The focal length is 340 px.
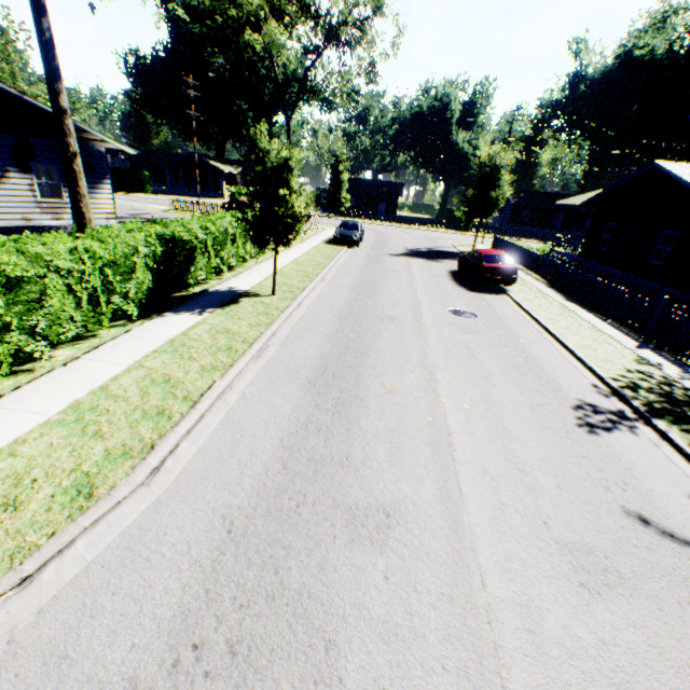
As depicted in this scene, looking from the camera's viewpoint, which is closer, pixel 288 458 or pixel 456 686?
pixel 456 686

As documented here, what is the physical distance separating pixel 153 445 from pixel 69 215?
56.2ft

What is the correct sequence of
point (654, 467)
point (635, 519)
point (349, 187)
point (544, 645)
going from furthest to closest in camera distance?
point (349, 187)
point (654, 467)
point (635, 519)
point (544, 645)

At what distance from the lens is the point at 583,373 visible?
9281 mm

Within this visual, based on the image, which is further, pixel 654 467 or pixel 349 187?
pixel 349 187

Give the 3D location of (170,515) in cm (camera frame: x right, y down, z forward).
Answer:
(-214, 210, 423)

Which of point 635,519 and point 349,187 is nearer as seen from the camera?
point 635,519

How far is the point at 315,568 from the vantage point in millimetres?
3822

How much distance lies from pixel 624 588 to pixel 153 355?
8.68 m

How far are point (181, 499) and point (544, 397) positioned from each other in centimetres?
754

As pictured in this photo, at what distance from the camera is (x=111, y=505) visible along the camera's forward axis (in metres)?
4.22

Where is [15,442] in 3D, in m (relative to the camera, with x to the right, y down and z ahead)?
(-4.71, 1.39, 4.93)

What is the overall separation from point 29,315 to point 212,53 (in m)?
62.9

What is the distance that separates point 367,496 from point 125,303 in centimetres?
803

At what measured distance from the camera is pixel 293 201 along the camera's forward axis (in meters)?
11.0

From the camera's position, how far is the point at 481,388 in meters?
7.93

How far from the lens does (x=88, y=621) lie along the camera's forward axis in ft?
10.4

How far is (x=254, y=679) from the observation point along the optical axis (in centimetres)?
292

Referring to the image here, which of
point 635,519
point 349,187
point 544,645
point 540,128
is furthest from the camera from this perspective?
point 540,128

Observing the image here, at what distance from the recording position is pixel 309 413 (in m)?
6.43

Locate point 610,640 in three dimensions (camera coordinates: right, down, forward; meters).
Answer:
(2.67, 2.97, 3.46)

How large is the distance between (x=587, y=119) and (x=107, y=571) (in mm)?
86151

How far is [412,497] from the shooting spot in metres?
4.87
